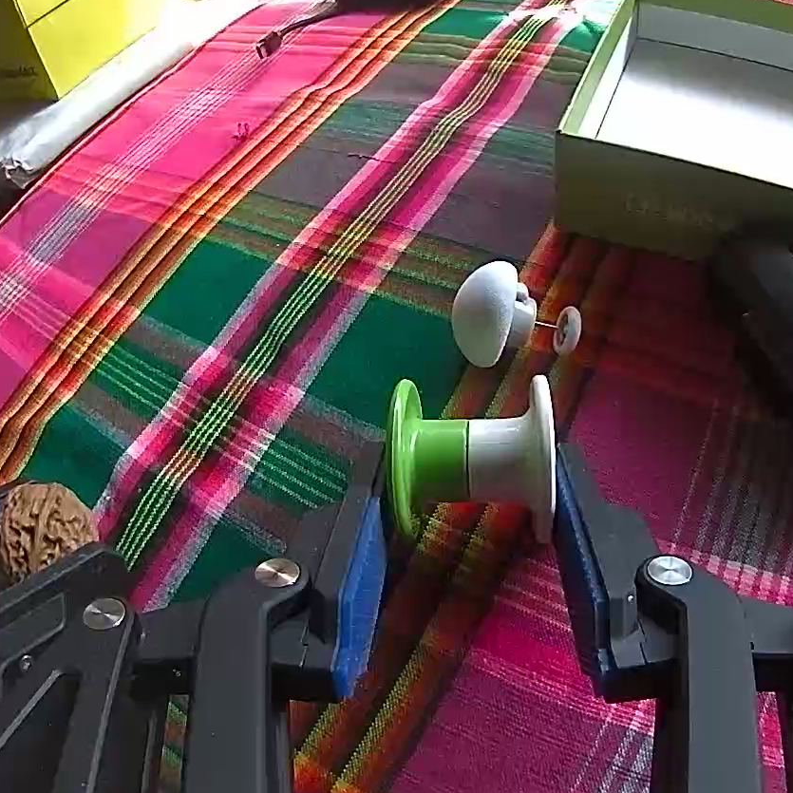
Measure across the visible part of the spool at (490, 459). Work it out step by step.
Real size ≈ 2.9 cm
Edge pixels: (389, 459), (554, 459)
Apparent size = 554 − 389 = 165 px
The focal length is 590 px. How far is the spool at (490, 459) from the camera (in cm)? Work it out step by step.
Distance = focal length × real size ÷ apparent size = 590 × 2.9 ÷ 165 = 10.4 cm
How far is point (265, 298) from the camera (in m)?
0.173
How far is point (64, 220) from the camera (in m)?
0.218
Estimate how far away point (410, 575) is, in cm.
11.7
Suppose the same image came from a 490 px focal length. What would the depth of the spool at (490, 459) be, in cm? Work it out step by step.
Distance = focal length × real size ÷ apparent size = 490 × 2.9 ÷ 165 = 8.6 cm
